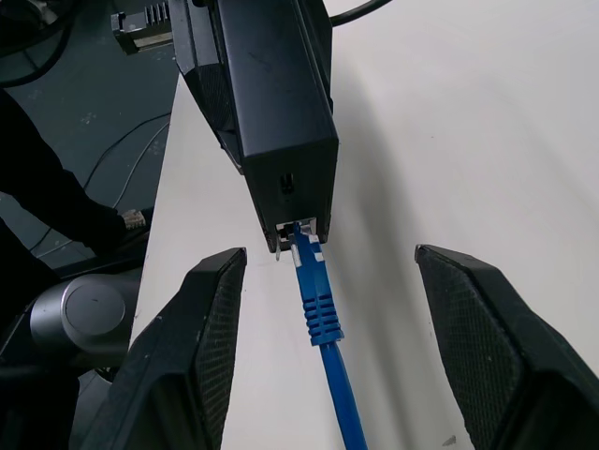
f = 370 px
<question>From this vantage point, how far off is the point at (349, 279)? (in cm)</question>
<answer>20.5 cm.</answer>
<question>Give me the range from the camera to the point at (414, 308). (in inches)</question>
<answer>Looks like 7.4 in.</answer>
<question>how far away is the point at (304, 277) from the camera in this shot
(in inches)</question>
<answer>Looks like 4.8 in.</answer>
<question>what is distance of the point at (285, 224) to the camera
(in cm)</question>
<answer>Roughly 11.8 cm from the viewpoint.</answer>
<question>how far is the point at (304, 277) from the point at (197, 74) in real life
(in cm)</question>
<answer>I'd say 6.8 cm.</answer>
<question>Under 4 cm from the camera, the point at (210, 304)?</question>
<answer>No</answer>
